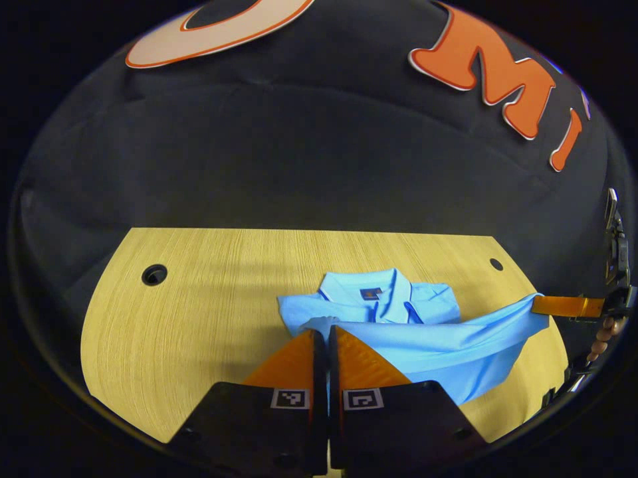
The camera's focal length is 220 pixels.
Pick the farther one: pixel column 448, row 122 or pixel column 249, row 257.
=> pixel column 249, row 257
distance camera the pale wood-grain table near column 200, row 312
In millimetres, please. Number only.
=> 275
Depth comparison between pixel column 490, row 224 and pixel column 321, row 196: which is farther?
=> pixel column 490, row 224
